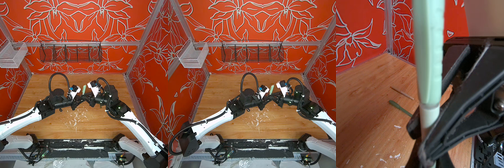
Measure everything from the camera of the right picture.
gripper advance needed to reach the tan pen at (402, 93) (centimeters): 34.6
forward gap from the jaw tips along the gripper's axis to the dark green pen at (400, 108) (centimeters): 26.6
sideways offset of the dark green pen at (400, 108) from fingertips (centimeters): 12.0 to the left
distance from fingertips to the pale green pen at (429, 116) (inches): 2.1
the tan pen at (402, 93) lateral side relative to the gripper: left
